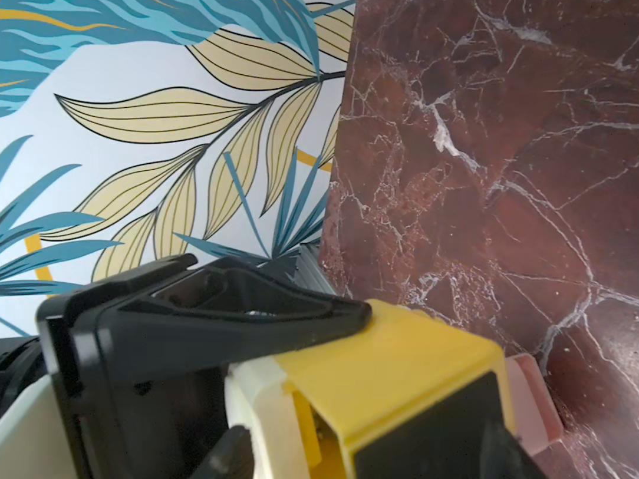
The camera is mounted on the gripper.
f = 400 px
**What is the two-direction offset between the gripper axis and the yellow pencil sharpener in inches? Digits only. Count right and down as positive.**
+0.0, -0.6

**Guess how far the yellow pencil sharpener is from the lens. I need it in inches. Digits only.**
3.4

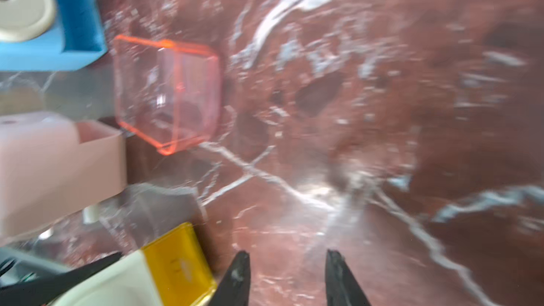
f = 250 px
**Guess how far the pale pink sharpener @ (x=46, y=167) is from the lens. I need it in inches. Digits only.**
6.5

